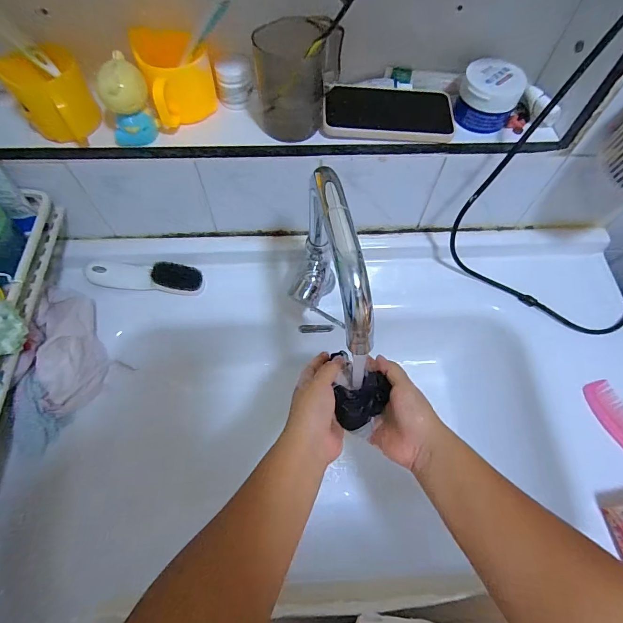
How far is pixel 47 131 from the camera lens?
40.1cm

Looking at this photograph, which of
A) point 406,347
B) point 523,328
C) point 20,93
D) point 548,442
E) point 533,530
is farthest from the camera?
point 406,347

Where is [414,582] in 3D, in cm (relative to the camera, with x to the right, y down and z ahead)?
(11.3, 29.9, 41.4)

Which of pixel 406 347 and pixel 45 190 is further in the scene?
pixel 406 347

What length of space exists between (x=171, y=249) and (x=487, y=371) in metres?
0.50

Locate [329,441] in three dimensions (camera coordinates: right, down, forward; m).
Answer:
(0.017, 0.124, 0.358)

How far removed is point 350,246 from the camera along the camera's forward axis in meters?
0.30

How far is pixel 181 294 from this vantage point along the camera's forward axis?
1.796 feet

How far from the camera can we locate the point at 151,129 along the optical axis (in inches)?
16.52

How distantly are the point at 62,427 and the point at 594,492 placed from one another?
2.111 ft

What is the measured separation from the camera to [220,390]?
1.944 ft

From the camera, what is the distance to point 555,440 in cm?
48.3

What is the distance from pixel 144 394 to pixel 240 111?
15.81 inches

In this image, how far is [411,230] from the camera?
567 mm

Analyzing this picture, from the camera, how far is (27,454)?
441mm

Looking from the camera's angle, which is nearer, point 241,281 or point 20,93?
point 20,93

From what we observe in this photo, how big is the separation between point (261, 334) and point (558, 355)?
1.388ft

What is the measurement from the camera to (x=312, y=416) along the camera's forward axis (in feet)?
1.15

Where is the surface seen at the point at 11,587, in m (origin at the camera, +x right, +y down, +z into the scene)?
(-0.324, 0.298, 0.405)

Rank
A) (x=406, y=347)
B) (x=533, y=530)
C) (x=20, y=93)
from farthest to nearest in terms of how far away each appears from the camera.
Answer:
(x=406, y=347) → (x=20, y=93) → (x=533, y=530)

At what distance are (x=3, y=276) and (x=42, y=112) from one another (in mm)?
177

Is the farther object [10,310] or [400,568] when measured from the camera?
[400,568]

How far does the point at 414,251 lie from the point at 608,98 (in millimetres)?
275
